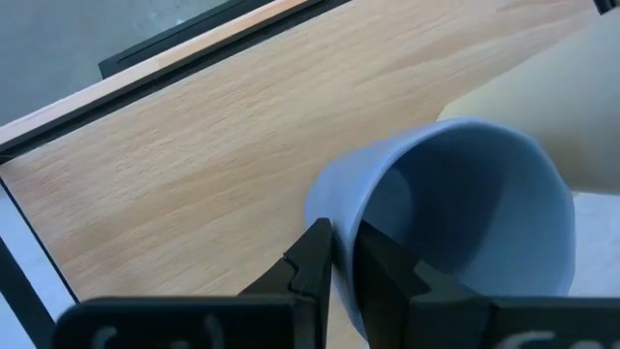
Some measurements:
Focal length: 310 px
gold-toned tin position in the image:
Not in the image.
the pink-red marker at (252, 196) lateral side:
Not in the image.
